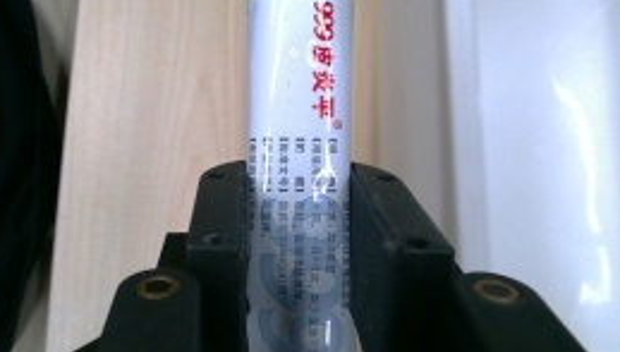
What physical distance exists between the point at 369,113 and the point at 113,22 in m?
0.144

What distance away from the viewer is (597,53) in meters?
0.288

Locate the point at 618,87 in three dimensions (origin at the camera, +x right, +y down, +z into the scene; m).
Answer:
(0.157, -0.046, 0.287)

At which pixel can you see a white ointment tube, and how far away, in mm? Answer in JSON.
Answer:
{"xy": [300, 104], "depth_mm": 84}

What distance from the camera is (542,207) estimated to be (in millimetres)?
272

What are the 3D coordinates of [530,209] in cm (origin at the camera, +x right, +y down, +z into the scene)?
(10.7, 1.6, 27.1)

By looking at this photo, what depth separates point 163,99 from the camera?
0.263 m

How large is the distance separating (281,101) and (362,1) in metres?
0.218

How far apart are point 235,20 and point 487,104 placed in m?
0.137

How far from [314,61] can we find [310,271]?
33 mm

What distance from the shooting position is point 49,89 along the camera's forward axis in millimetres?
319

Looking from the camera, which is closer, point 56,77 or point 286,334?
point 286,334

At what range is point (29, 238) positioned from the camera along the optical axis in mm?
293

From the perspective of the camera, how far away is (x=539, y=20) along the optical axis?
11.33 inches

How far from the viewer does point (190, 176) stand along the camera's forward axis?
0.259 m

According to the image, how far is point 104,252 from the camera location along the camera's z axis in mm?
247

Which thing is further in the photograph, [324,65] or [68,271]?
[68,271]

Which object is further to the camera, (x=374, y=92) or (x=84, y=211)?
(x=374, y=92)
